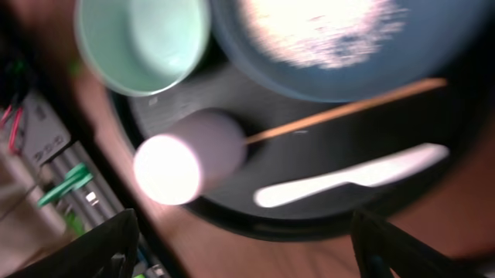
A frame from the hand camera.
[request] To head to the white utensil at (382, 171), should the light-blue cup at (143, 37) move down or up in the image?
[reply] down
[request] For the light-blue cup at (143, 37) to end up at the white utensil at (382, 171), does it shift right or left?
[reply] right
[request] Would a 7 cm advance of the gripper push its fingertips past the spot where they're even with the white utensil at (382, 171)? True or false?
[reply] false
